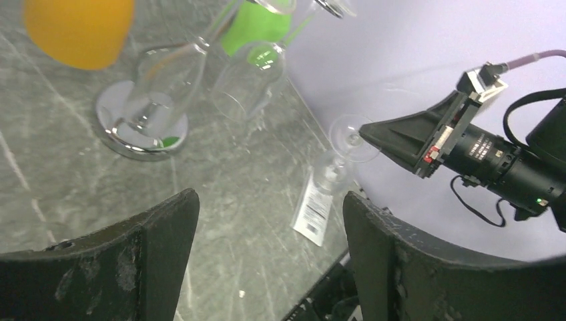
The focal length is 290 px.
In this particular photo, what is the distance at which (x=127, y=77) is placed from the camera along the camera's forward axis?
49.0 centimetres

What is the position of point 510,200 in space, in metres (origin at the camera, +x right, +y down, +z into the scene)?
(0.248, 0.042, 0.310)

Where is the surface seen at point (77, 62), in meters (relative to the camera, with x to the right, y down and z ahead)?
(-0.192, -0.094, 0.268)

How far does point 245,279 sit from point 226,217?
0.103 m

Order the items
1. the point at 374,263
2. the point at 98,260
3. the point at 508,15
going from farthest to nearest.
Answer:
the point at 508,15 → the point at 374,263 → the point at 98,260

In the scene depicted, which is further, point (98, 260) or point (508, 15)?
point (508, 15)

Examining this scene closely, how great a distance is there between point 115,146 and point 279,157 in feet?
1.029

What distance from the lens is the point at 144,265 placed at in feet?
0.298

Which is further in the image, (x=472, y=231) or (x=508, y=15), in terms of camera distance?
(x=472, y=231)

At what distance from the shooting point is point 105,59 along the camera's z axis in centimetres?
27.9

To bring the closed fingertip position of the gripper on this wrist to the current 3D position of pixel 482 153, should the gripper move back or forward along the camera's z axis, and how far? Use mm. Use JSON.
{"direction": "forward", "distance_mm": 155}

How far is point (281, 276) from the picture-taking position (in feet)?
1.605

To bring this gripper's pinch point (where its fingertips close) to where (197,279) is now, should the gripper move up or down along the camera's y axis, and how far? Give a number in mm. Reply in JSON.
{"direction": "down", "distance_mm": 148}

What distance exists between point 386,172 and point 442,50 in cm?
30.8

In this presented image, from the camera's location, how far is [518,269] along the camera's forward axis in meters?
0.042

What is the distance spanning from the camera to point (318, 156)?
0.706m

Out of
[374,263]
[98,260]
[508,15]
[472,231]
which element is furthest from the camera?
[472,231]

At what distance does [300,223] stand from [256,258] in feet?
0.407

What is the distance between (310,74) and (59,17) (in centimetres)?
64.0

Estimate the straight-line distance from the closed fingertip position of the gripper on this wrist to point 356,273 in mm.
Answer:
55

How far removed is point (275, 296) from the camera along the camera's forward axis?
0.465 meters

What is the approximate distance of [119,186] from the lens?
1.316ft

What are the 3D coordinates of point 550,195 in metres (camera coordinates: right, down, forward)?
(0.267, 0.033, 0.283)

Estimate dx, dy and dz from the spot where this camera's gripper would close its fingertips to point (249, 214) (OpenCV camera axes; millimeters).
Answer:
(-52, 74, 359)

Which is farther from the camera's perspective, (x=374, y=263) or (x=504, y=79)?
(x=504, y=79)

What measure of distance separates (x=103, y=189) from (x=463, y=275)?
17.14 inches

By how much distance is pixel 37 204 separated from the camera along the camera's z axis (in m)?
0.338
